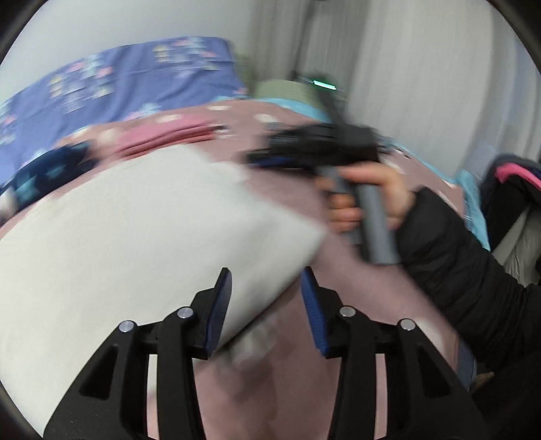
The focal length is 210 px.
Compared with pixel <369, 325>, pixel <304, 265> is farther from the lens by 10.3 centimetres.
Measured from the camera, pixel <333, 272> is 16.7 centimetres away.
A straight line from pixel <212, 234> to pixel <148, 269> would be 6.3 centimetres long.
